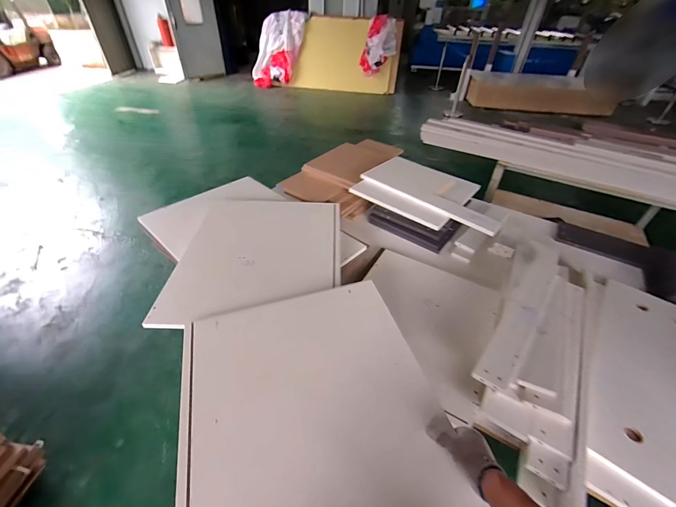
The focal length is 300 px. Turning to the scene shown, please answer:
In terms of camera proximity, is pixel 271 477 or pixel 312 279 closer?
pixel 271 477

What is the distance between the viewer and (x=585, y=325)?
1.015 metres

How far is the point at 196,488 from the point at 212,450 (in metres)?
0.064

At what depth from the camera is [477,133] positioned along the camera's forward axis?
252.4 centimetres

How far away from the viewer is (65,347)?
1695 mm

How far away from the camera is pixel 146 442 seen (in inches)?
52.00

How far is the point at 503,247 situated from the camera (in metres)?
1.369

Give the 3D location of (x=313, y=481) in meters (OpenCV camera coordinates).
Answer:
(-0.046, 0.439, 0.576)

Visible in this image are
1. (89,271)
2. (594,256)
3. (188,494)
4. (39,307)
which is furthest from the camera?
(89,271)

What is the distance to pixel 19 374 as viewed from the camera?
5.181 feet

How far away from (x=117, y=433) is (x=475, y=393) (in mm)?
1532

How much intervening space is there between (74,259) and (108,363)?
1055mm

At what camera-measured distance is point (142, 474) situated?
1.236 metres

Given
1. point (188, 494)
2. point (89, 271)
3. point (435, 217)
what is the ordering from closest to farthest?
point (188, 494) → point (435, 217) → point (89, 271)

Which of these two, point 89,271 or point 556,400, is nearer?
point 556,400

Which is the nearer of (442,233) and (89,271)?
(442,233)

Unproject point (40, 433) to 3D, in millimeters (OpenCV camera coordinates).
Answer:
(-1345, 815, 1358)

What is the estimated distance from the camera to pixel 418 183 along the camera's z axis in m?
1.455

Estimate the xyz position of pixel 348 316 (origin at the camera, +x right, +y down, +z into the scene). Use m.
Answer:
(0.032, 0.184, 0.884)

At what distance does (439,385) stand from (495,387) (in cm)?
19.0

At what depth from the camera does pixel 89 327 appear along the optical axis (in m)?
1.783

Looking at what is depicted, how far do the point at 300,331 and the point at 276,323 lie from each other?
0.073 metres

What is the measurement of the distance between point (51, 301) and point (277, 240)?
1.817 m
